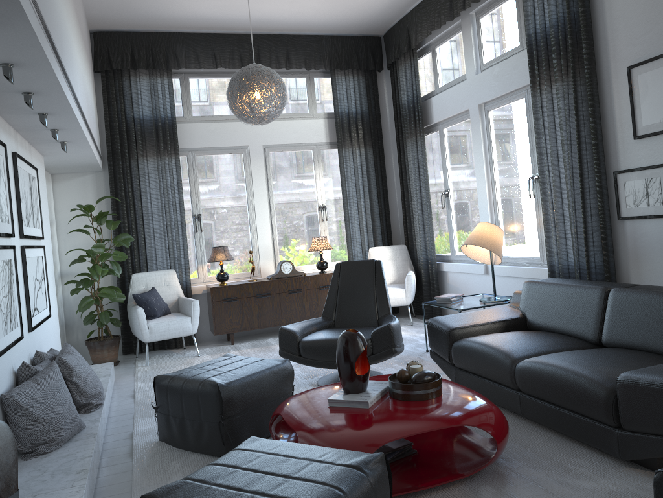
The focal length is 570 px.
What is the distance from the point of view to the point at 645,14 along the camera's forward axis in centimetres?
352

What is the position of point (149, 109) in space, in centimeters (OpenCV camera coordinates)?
(-188, -120, 593)

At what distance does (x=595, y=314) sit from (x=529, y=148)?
1.96m

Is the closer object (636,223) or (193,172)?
(636,223)

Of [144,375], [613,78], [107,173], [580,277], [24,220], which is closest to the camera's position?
[24,220]

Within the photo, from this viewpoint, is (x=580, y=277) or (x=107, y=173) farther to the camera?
(x=107, y=173)

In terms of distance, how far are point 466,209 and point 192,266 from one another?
116 inches

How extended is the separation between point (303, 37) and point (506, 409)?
15.5ft

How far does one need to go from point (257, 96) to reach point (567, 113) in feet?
7.76

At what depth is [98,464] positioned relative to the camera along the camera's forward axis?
2830 mm

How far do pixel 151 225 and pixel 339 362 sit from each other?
3907 mm

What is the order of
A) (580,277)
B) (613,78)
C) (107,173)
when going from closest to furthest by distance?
1. (613,78)
2. (580,277)
3. (107,173)

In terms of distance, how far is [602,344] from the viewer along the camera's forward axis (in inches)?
122

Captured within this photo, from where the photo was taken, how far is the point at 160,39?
597cm

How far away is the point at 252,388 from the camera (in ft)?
9.79

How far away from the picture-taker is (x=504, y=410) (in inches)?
123

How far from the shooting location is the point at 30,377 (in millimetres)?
2997

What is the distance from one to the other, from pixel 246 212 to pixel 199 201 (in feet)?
1.72

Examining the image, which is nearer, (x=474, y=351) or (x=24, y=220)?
(x=474, y=351)

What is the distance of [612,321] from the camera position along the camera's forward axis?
119 inches

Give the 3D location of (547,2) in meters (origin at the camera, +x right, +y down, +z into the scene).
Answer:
(1.56, -1.61, 4.15)

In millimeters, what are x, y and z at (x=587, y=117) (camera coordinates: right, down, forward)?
(1767, -746, 3958)

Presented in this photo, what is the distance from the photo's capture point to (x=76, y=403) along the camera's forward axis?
11.0 feet
